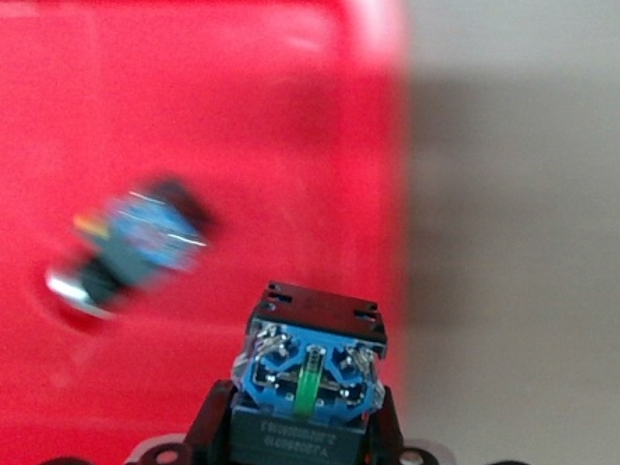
The distance between the lens and the spot at (x=85, y=50) is 0.23 m.
Looking through the camera, the spot at (x=266, y=197) is about 0.25 m away.
The spot at (x=366, y=88) has a depth from the camera of 0.20 m.
The spot at (x=78, y=187) lies at a distance from the spot at (x=366, y=88) of about 0.15 m.
